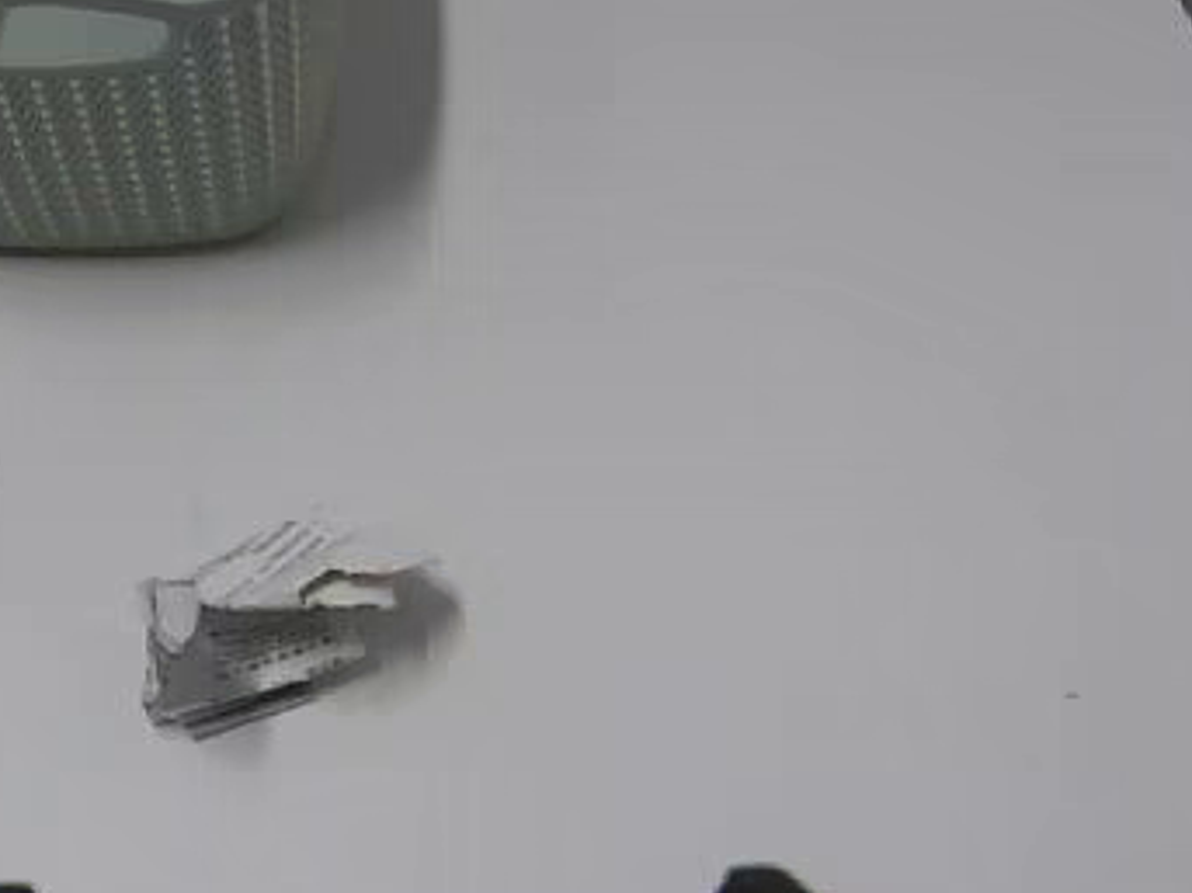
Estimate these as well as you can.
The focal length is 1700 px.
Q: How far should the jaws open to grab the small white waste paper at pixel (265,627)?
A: 0.040 m
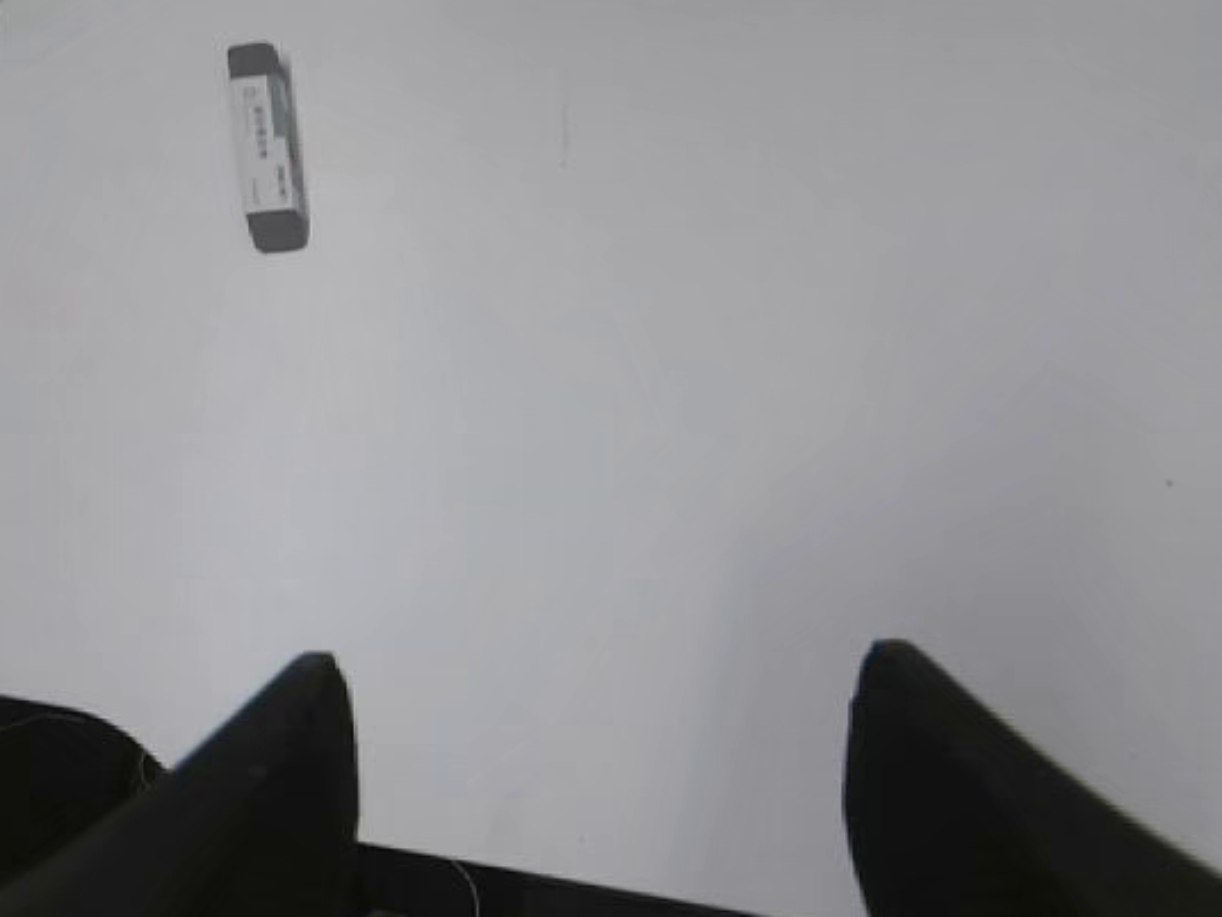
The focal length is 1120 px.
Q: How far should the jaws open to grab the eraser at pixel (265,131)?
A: 0.018 m
